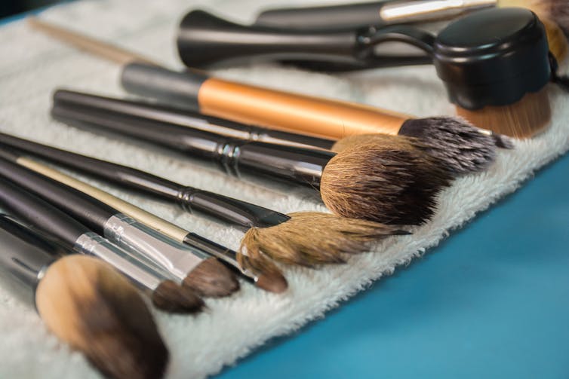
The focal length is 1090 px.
**Question:** The black brush cap less wide than 2 centimetres? Return a boolean.
**Answer:** false

**Question:** Depth to the black brush handle at [210, 147], please.
**Answer:** 38.4 centimetres

**Question:** Can I get the width of the wooden brush handle at [259, 104]?
**Answer:** 1.4 centimetres

